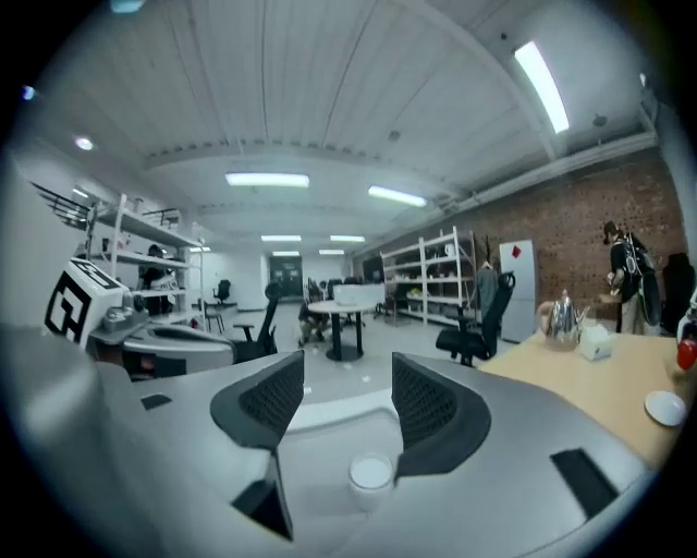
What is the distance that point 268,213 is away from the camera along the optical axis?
3.554 meters

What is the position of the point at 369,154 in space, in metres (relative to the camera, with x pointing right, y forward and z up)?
(0.306, 2.107, 1.794)

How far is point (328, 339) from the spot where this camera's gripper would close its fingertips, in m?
3.118

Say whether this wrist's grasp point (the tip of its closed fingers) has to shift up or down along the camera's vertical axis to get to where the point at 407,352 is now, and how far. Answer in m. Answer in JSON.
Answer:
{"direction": "down", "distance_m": 1.115}

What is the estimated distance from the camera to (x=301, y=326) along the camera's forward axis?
114.99 inches

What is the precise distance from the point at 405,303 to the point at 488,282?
1917mm

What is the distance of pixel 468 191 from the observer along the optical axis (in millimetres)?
2938

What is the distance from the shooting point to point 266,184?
2667 mm

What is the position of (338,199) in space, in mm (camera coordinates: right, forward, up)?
(-248, 3574, 1731)

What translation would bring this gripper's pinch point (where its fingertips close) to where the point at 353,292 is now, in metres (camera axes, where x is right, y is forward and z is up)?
(0.067, 2.116, -0.178)

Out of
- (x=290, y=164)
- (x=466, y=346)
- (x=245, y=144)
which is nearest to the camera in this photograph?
(x=466, y=346)

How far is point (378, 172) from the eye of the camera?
2.300m

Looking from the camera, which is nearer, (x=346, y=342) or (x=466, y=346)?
(x=466, y=346)

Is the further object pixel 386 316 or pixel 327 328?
pixel 386 316

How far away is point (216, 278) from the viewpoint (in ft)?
16.534

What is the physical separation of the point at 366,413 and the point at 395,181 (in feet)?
11.042

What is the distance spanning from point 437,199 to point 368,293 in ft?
9.213

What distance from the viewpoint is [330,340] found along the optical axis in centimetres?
294.3

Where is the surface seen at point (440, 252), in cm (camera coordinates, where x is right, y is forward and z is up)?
(217.5, 360.9, 55.4)

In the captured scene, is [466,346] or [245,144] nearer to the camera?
[466,346]

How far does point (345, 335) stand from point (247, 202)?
3.617 metres

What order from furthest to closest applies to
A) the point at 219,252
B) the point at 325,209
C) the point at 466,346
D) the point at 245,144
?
the point at 219,252
the point at 325,209
the point at 245,144
the point at 466,346

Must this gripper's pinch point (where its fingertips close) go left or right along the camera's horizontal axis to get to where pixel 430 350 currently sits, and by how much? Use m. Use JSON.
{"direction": "right", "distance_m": 1.266}

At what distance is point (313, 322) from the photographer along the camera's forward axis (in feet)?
9.455

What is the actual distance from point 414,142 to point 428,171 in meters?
0.831

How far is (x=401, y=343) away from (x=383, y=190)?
2.605m

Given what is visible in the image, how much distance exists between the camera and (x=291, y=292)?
17.904 ft
